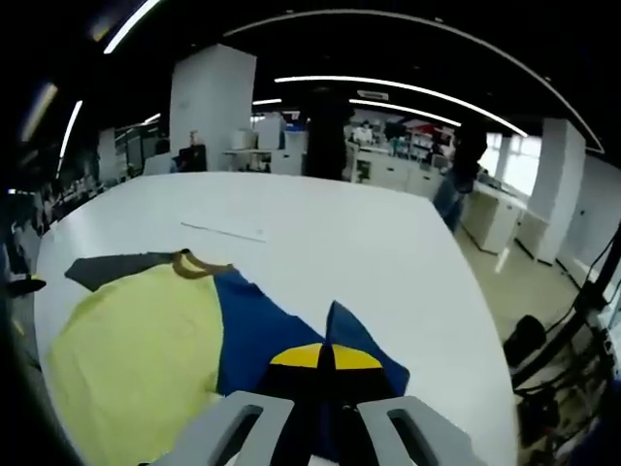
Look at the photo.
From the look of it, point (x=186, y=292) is 10.0 in from the camera.
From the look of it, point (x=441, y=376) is 7.0 in from the camera.
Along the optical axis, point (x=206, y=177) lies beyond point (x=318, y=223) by 16.9 in.
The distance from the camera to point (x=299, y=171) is 88.4 in.
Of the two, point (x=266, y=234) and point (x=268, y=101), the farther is point (x=268, y=101).
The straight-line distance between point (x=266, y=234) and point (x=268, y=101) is 219.2 in.
